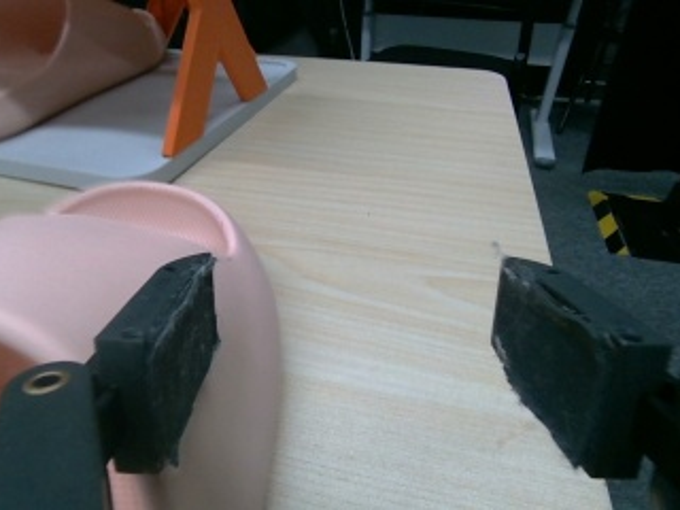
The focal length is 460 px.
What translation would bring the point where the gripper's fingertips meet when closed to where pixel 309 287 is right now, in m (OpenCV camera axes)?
(-0.016, 0.008, 0.092)

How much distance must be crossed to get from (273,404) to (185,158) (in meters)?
0.189

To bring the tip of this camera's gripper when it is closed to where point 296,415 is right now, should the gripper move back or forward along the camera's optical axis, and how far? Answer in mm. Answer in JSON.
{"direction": "forward", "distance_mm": 41}

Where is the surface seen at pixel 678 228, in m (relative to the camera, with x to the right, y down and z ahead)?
(0.991, -0.078, 1.404)

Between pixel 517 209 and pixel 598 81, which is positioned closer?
pixel 517 209

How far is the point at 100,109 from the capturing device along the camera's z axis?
0.346m

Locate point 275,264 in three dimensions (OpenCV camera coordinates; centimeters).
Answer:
(-3.1, 0.4, 21.6)

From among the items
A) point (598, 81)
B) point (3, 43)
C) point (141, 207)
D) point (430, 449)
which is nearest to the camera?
point (430, 449)

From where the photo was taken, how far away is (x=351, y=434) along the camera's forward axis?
0.489 ft

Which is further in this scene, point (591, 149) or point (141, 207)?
point (591, 149)

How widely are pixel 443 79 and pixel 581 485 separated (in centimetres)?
39.1

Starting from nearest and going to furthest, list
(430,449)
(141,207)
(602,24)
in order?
1. (430,449)
2. (141,207)
3. (602,24)

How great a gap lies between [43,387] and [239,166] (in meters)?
0.247

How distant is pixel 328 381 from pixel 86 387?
0.114m

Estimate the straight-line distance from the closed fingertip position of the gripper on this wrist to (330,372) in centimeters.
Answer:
6.7

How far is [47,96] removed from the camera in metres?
0.322

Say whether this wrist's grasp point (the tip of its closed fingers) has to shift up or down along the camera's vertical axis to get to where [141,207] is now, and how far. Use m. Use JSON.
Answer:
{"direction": "up", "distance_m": 0.028}

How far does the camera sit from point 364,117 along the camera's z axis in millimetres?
366

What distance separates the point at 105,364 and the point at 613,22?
2314 millimetres

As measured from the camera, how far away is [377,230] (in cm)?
24.1

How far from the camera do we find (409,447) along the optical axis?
147 mm

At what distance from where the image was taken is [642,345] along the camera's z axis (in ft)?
0.217

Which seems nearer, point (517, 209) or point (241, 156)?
point (517, 209)

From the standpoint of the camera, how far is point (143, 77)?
41.1 cm

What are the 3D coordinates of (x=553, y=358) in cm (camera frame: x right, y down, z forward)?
(3.6, 1.7, 7.9)

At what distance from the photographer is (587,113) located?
7.296ft

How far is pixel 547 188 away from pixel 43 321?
1.765 m
